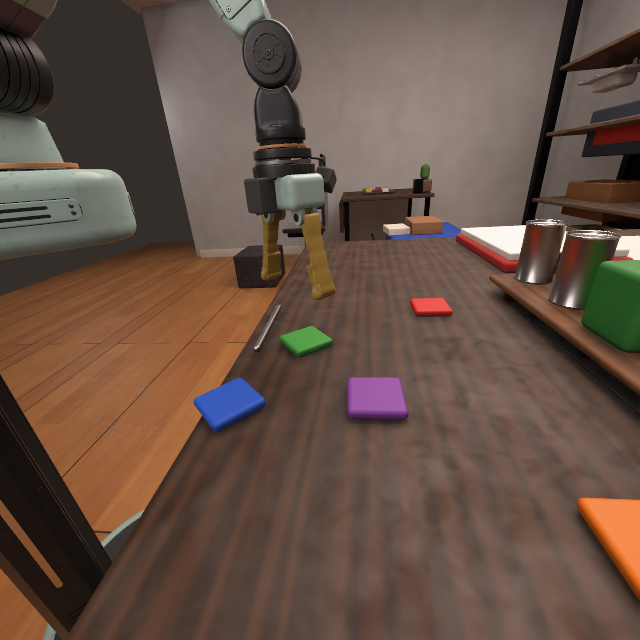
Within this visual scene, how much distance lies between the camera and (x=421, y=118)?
3.552 m

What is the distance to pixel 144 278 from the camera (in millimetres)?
3583

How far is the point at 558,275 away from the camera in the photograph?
448 mm

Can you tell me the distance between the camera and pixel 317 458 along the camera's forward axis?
27.2cm

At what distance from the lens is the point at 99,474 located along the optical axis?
1.163m

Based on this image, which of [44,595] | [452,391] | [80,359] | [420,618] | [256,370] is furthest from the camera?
[80,359]

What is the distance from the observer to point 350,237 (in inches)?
164.93

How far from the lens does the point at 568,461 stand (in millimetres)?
255

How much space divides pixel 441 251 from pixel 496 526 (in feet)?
2.649

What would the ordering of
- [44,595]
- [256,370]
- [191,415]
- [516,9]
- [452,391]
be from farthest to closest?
[516,9] > [191,415] > [44,595] > [256,370] > [452,391]

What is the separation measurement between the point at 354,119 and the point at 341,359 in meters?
4.003

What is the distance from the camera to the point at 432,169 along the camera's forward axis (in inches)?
148.04

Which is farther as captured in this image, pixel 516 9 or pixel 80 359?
pixel 516 9

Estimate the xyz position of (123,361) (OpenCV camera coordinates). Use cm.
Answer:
(-120.2, 25.4, 190.6)

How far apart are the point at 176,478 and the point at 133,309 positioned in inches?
113.00

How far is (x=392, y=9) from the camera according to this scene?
3.179 m

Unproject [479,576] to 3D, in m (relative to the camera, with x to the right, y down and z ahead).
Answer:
(0.096, 0.154, 0.188)

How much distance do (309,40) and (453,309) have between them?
13.480 ft

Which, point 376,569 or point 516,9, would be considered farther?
point 516,9

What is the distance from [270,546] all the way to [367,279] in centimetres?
57.8

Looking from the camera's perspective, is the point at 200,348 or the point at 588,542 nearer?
the point at 588,542

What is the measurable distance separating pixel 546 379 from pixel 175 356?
1953 millimetres

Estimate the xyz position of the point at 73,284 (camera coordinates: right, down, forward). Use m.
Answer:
(-2.795, -0.403, 3.533)
